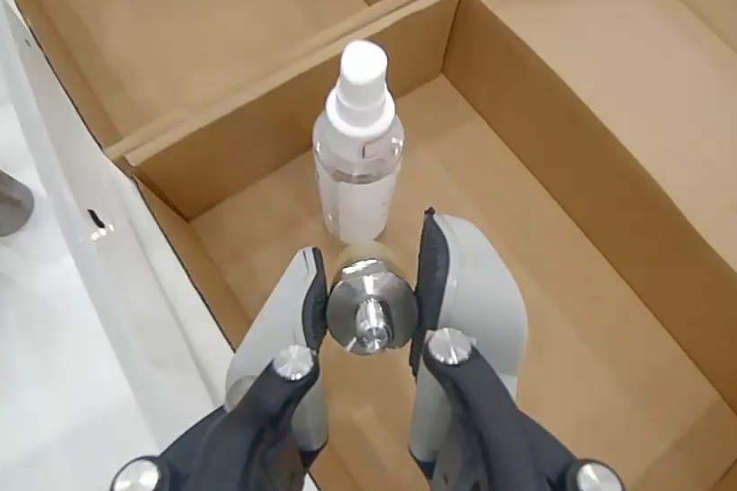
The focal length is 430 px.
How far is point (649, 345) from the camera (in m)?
0.254
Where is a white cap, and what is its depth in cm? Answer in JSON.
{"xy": [360, 99], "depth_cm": 14.4}
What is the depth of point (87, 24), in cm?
29.6
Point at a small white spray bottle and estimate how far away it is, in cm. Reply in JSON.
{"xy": [360, 135], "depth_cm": 15.6}
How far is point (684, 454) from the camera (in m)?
0.236
